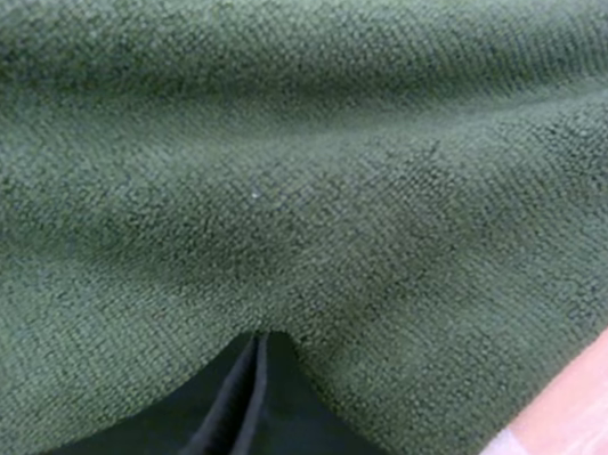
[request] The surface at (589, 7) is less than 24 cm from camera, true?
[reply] yep
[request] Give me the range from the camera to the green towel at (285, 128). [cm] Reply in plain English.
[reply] The camera is separated from the green towel at (285, 128) by 12.6 cm.
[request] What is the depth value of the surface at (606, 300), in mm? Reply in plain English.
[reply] The surface at (606, 300) sits 111 mm from the camera.
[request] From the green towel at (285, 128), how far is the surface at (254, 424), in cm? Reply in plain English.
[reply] Taking depth into account, the green towel at (285, 128) and the surface at (254, 424) are 8.3 cm apart.
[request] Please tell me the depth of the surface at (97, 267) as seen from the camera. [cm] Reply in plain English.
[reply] The range from the camera to the surface at (97, 267) is 12.5 cm.
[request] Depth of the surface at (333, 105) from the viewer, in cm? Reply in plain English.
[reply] Seen from the camera, the surface at (333, 105) lies at a depth of 12.5 cm.
